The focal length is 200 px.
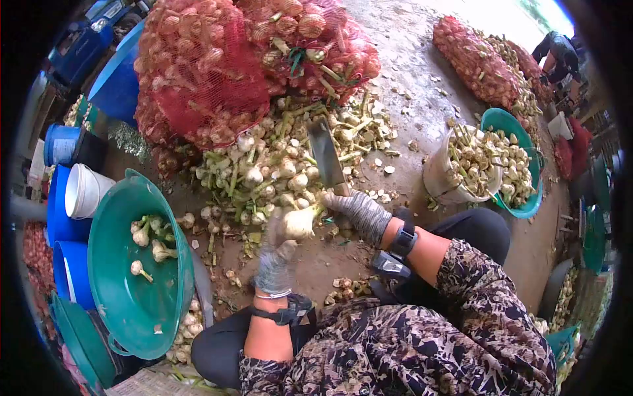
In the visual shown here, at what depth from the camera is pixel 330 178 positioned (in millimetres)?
375

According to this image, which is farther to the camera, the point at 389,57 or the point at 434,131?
the point at 389,57

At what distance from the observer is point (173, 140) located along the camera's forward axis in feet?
1.74

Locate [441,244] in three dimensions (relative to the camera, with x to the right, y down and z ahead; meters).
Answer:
(0.201, 0.070, 0.279)

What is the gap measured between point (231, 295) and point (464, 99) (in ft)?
4.93

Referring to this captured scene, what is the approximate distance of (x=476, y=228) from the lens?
321 mm

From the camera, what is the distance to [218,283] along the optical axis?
27.75 inches

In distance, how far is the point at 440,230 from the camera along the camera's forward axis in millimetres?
382

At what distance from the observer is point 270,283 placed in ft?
1.03

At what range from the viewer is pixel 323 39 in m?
0.38

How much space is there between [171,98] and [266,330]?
24.48 inches

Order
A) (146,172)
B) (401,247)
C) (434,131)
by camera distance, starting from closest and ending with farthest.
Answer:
1. (401,247)
2. (434,131)
3. (146,172)

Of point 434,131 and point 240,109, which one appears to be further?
point 434,131

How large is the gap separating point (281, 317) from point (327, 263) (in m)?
0.40

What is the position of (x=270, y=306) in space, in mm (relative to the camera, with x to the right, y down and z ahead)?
(-84, 186, 320)

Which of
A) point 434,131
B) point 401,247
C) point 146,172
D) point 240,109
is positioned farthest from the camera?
point 146,172

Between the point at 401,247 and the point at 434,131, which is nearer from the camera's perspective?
the point at 401,247

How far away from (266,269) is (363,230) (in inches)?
6.94

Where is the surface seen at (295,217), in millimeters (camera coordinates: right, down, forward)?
(-38, 26, 334)

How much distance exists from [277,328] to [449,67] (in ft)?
4.69

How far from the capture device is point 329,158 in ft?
1.21

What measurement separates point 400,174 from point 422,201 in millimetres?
140

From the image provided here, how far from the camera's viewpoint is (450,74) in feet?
2.66
